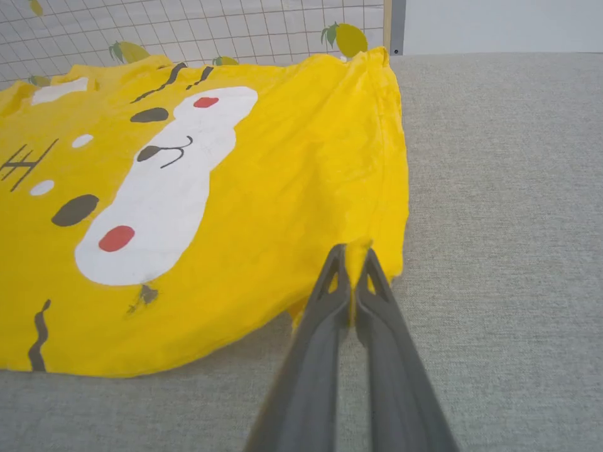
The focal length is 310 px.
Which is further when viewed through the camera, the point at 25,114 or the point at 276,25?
the point at 276,25

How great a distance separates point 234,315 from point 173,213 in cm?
9.0

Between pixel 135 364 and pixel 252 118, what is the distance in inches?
7.80

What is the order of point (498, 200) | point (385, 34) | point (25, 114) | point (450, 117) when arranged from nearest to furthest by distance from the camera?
point (498, 200)
point (450, 117)
point (25, 114)
point (385, 34)

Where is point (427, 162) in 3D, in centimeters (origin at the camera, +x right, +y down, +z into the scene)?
(9.0, -4.6, 21.2)

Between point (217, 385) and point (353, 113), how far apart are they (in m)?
0.209

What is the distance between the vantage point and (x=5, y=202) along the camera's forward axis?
248mm

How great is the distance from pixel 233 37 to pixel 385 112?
74.8 cm

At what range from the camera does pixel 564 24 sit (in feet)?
2.644

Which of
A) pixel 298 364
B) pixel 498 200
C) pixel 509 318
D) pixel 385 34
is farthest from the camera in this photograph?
pixel 385 34

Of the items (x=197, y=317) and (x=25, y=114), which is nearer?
(x=197, y=317)

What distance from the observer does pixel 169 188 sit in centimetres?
22.4

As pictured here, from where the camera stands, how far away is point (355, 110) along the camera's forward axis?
24.9 centimetres

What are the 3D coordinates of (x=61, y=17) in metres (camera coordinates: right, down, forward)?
(-0.622, -0.541, 0.841)

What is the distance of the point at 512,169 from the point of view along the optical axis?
198mm

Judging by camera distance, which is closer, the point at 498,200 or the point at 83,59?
the point at 498,200

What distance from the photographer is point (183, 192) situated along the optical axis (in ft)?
0.722

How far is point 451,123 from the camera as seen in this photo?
9.40 inches

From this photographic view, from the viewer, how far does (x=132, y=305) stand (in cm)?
17.5

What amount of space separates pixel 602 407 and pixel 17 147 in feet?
1.473

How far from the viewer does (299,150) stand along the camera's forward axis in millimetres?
229

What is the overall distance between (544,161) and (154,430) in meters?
0.280

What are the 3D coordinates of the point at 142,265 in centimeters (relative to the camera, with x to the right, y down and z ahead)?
(-9.0, 2.3, 18.9)
